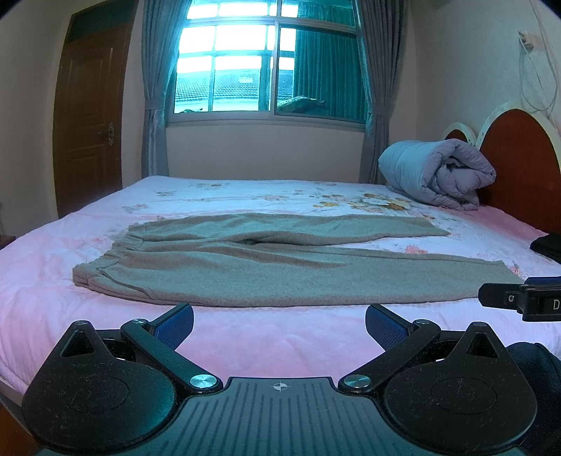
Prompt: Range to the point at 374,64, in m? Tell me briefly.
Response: 1.61 m from the camera.

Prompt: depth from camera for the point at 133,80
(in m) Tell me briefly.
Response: I'd say 1.56 m.

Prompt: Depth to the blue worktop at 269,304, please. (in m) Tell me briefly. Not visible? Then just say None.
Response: None

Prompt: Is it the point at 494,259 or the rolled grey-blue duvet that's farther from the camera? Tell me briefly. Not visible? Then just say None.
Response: The rolled grey-blue duvet lies farther out.

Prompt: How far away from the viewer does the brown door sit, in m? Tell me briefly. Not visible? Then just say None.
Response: The depth is 1.63 m.

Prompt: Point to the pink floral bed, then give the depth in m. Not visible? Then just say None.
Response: 274,337, 0.28 m

